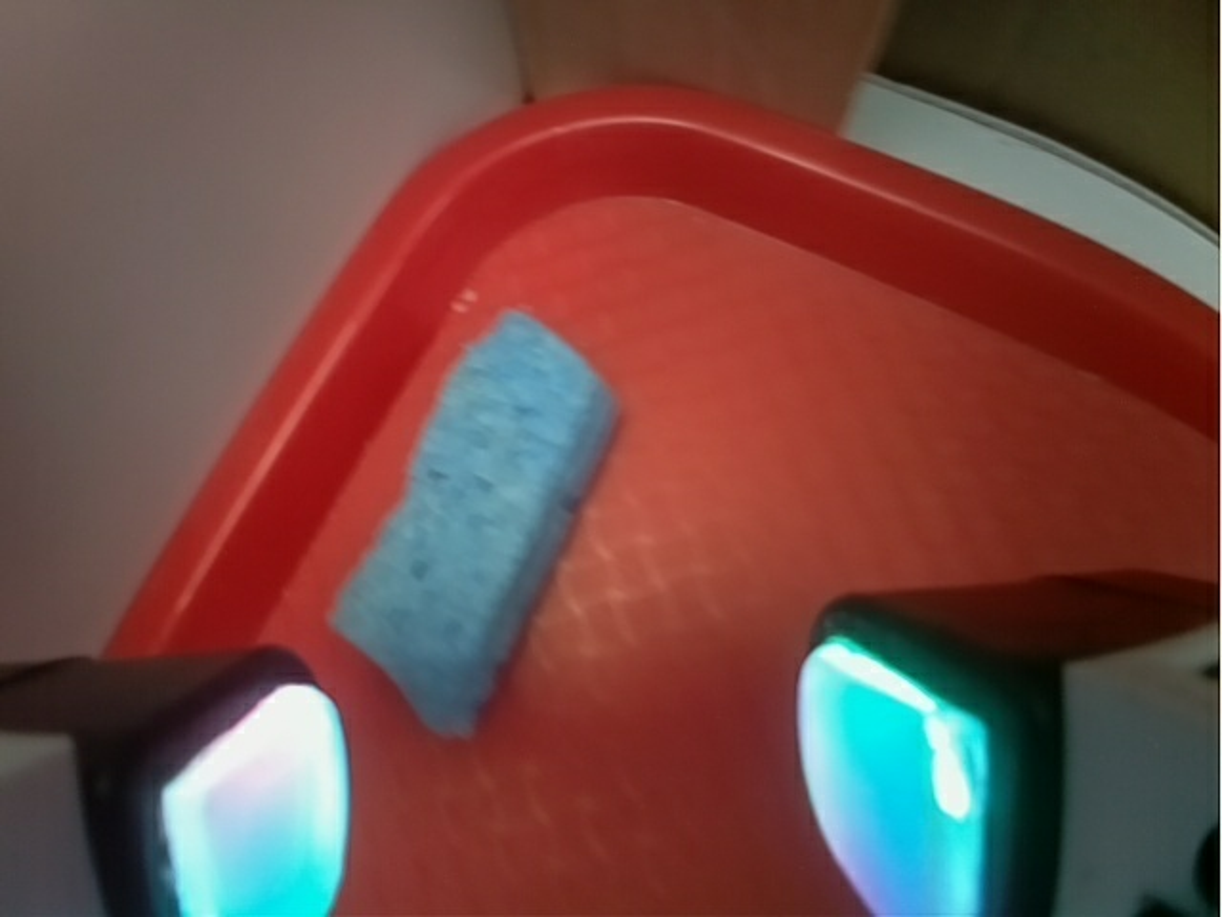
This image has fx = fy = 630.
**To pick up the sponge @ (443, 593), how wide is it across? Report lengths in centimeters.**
Around 2.7 cm

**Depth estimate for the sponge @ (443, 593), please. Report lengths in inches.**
Around 4.0 in

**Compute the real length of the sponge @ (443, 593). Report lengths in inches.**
Around 2.5 in

